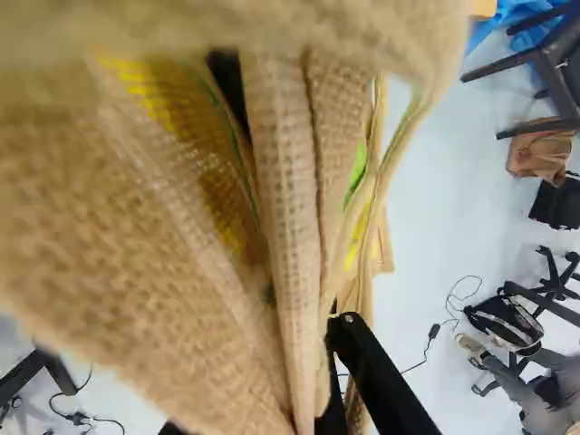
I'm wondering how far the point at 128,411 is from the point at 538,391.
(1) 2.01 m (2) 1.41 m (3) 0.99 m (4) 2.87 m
4
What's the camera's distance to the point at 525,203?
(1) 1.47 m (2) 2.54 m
1
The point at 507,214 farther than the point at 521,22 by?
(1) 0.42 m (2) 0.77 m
1
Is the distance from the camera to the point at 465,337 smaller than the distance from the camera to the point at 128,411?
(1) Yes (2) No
2
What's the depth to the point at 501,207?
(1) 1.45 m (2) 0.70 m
1
